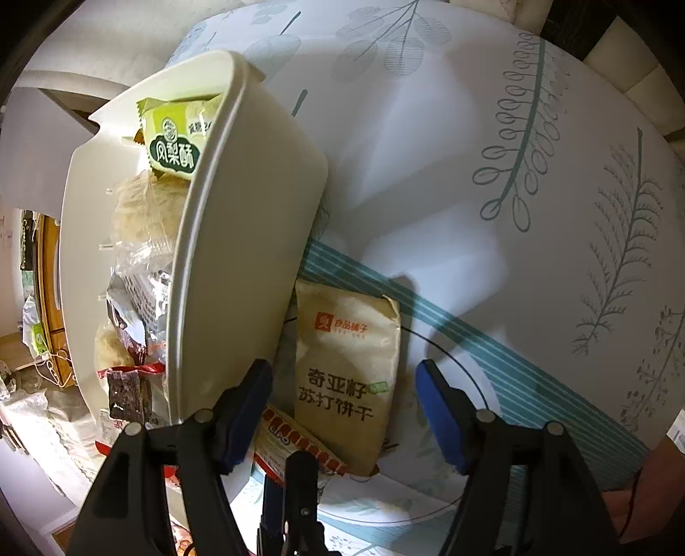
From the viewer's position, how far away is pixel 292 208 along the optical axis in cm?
10.9

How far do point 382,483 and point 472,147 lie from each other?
218 millimetres

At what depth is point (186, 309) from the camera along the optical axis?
6.8 cm

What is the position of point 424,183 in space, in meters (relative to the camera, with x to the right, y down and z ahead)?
(0.039, -0.055, 0.116)

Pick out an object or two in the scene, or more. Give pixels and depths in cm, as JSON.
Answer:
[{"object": "beige cracker packet", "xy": [346, 367], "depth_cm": 12.8}]

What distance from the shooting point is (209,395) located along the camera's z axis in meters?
0.096

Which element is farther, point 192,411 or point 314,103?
point 314,103

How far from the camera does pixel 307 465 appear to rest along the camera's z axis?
12.6cm

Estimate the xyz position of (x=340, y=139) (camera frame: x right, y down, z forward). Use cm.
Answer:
(-0.2, -8.5, 12.6)

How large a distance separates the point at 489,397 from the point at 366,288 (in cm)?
9.2

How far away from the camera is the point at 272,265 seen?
4.43 inches

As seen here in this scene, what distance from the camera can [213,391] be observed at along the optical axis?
0.326ft

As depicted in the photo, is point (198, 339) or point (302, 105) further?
point (302, 105)

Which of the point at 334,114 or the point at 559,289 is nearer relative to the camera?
the point at 559,289

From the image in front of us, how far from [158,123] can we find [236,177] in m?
0.129

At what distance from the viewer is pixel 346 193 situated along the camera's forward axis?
13.0cm

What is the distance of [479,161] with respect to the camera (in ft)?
0.343

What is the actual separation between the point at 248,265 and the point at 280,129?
5.2 cm
